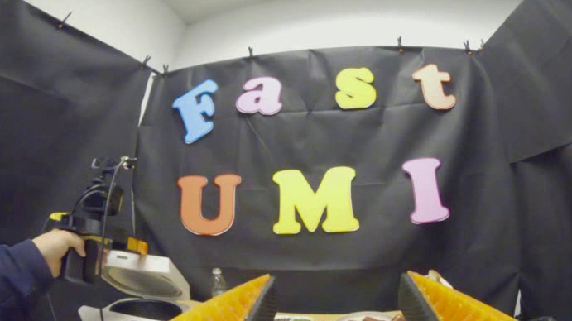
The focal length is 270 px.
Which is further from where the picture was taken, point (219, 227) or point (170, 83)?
point (170, 83)

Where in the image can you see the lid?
[146,276]

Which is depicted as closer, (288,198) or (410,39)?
(288,198)

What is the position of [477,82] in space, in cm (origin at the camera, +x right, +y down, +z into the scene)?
(99.7, -50.5, 109.6)

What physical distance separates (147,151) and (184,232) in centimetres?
48.1

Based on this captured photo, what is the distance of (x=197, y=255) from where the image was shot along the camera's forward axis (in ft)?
3.426

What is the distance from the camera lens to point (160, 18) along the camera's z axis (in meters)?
1.922

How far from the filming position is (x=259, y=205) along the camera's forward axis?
112.3cm

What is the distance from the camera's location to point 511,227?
0.794m

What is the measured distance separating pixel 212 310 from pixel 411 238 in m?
1.008

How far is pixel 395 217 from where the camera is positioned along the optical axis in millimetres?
971

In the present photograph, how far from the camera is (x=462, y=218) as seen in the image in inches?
35.03

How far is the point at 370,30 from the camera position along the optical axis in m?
1.706

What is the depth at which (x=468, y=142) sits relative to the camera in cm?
99.9

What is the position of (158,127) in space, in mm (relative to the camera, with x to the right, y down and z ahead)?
(-670, -195, 1259)

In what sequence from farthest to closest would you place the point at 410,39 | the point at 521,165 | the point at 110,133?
the point at 410,39 > the point at 110,133 > the point at 521,165

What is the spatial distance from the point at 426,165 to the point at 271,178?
0.678m

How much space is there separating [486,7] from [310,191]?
2619 millimetres
